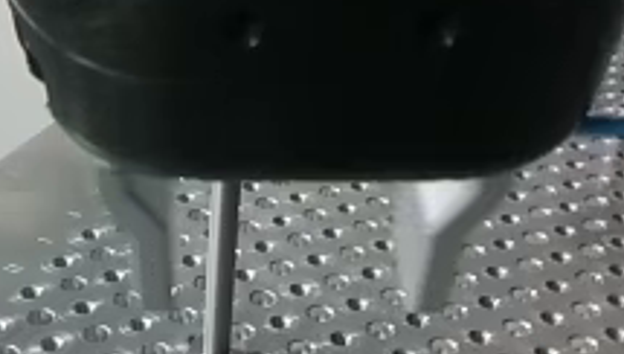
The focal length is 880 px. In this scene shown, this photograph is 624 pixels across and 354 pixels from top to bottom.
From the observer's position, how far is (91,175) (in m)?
0.352

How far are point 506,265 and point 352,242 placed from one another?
0.179 feet

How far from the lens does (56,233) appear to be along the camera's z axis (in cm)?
31.2

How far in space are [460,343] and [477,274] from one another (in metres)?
0.041

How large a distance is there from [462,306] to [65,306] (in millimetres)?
131

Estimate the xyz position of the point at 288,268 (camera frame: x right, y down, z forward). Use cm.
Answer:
(-0.8, 3.2, 30.9)

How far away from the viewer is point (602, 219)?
0.358m

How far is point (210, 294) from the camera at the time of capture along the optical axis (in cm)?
24.0

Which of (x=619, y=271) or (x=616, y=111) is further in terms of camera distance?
(x=616, y=111)

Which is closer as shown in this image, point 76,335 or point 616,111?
point 76,335

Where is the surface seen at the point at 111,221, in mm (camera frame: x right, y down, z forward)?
(-74, 17, 323)

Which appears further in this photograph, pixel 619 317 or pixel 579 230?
pixel 579 230

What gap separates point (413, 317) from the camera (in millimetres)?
290

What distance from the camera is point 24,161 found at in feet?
1.168

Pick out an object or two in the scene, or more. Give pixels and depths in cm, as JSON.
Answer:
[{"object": "thin post", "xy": [224, 288], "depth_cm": 23.8}]

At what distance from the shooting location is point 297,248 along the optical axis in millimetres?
318

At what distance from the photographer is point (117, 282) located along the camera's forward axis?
11.35 inches

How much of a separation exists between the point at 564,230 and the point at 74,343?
193mm
